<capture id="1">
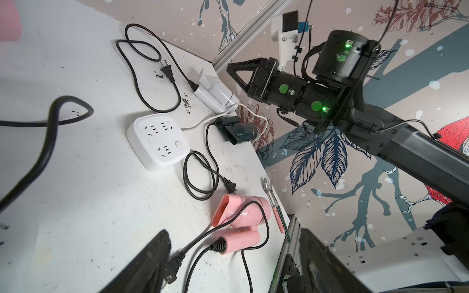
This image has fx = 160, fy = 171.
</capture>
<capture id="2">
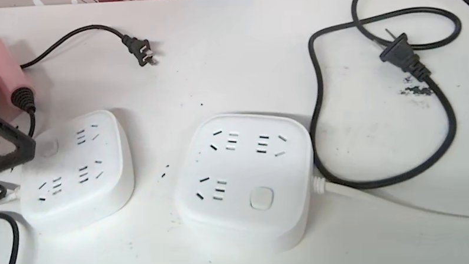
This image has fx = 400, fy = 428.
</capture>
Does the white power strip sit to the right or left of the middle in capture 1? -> left
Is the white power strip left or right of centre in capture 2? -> left
